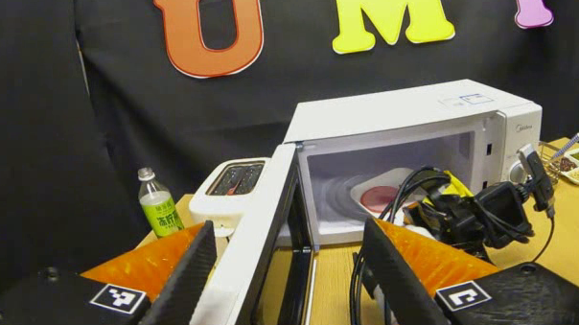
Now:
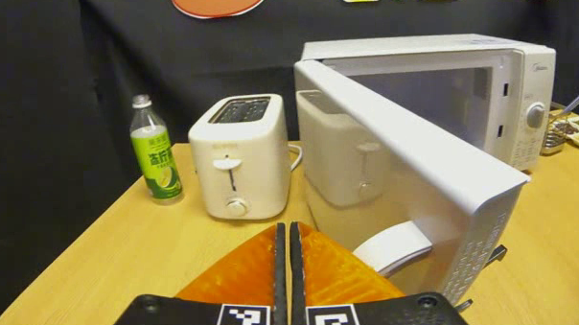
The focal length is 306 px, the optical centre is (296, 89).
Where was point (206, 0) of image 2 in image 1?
[203, 60]
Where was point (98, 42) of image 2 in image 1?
[104, 100]
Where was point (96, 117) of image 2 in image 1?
[109, 170]
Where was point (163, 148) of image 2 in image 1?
[169, 212]
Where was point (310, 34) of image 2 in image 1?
[304, 90]
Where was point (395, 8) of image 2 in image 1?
[388, 55]
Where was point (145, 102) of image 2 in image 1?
[148, 174]
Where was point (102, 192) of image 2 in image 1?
[120, 236]
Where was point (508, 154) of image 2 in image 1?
hidden
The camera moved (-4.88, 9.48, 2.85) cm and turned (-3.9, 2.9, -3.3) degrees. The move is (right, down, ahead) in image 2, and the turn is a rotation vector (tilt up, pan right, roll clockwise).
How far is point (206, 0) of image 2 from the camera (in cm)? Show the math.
In image 1: (203, 60)
Lens distortion: too large to triangulate
Estimated depth ≈ 70.4 cm
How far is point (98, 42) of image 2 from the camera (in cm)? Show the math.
In image 1: (104, 100)
Lens distortion: too large to triangulate
Estimated depth ≈ 67.8 cm
